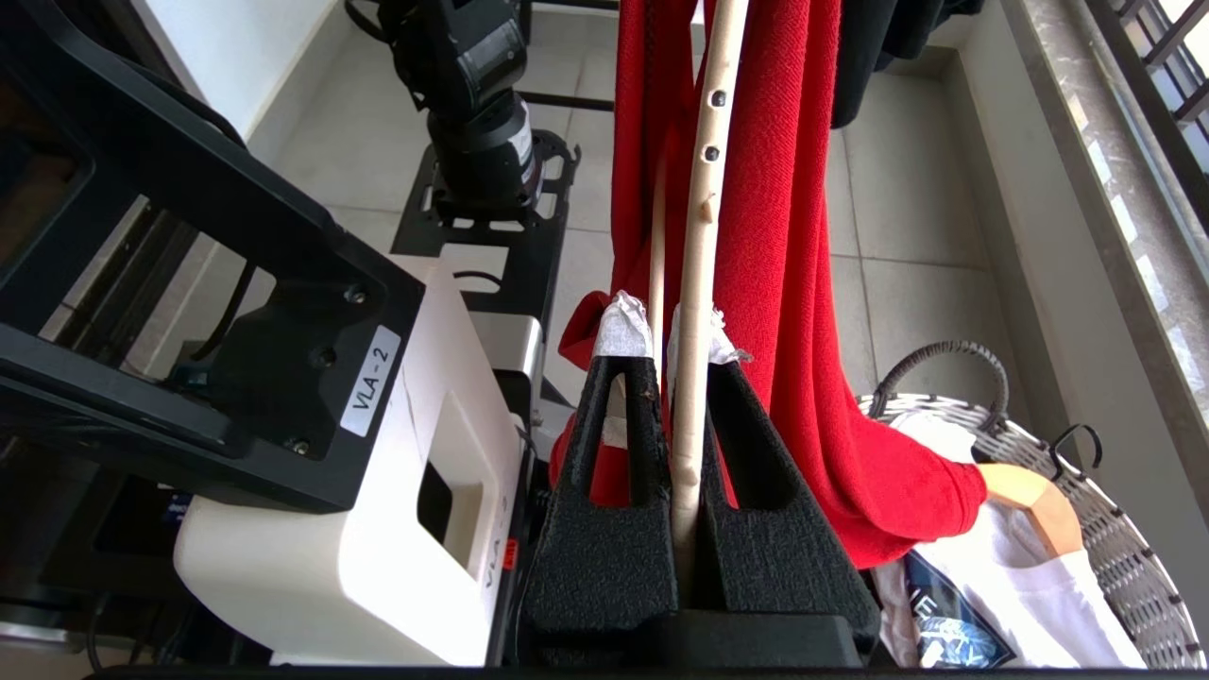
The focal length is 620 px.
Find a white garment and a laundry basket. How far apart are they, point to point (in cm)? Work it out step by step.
White garment: at (993, 605), depth ≈ 52.0 cm
Laundry basket: at (1135, 582), depth ≈ 56.1 cm
Offset in the image plane ≈ 15.7 cm
Depth offset = 56.1 - 52.0 = 4.1 cm
Distance = √(offset in the image plane² + depth offset²) = √(15.7² + 4.1²) = 16.2 cm
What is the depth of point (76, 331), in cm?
101.7
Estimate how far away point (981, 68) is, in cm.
127.9
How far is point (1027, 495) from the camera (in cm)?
58.0
